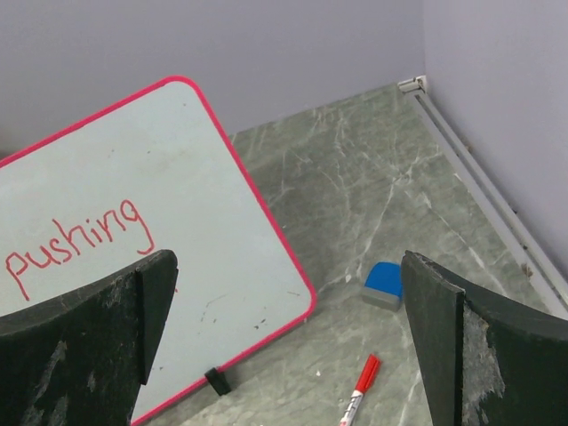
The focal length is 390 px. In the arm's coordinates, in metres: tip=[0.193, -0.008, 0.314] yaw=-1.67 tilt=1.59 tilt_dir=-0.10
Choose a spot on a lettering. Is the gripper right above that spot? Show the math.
Lettering: pixel (80, 237)
Where the gripper would land: below the image
Error right in the image ≈ -0.254 m
Error up in the image ≈ 0.148 m
Image right, in the arm's axes = (cos(yaw), sin(yaw)) = (cos(-1.67), sin(-1.67)) = (-0.099, -0.995)
Image up, in the arm's axes = (-sin(yaw), cos(yaw)) = (0.995, -0.099)
Move = error right × image right + error up × image up = -0.254 × (-0.099, -0.995) + 0.148 × (0.995, -0.099) = (0.172, 0.238) m
Goal = tip + move = (0.193, -0.008) + (0.172, 0.238) = (0.365, 0.230) m
Length of the move = √(0.172² + 0.238²) = 0.294 m
Lined up (within 0.02 m)? 0.294 ≥ 0.02, so no
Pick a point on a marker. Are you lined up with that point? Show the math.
Marker: pixel (372, 362)
Where the gripper would land: below the image
Error right in the image ≈ 0.008 m
Error up in the image ≈ 0.066 m
Image right, in the arm's axes = (cos(yaw), sin(yaw)) = (cos(-1.67), sin(-1.67)) = (-0.099, -0.995)
Image up, in the arm's axes = (-sin(yaw), cos(yaw)) = (0.995, -0.099)
Move = error right × image right + error up × image up = 0.008 × (-0.099, -0.995) + 0.066 × (0.995, -0.099) = (0.065, -0.014) m
Goal = tip + move = (0.193, -0.008) + (0.065, -0.014) = (0.258, -0.022) m
Length of the move = √(0.065² + (-0.014)²) = 0.066 m
Lined up (within 0.02 m)? 0.066 ≥ 0.02, so no
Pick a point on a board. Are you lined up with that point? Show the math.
Board: pixel (132, 186)
Where the gripper would land: below the image
Error right in the image ≈ -0.199 m
Error up in the image ≈ 0.190 m
Image right, in the arm's axes = (cos(yaw), sin(yaw)) = (cos(-1.67), sin(-1.67)) = (-0.099, -0.995)
Image up, in the arm's axes = (-sin(yaw), cos(yaw)) = (0.995, -0.099)
Move = error right × image right + error up × image up = -0.199 × (-0.099, -0.995) + 0.190 × (0.995, -0.099) = (0.209, 0.179) m
Goal = tip + move = (0.193, -0.008) + (0.209, 0.179) = (0.402, 0.171) m
Length of the move = √(0.209² + 0.179²) = 0.275 m
Lined up (within 0.02 m)? 0.275 ≥ 0.02, so no
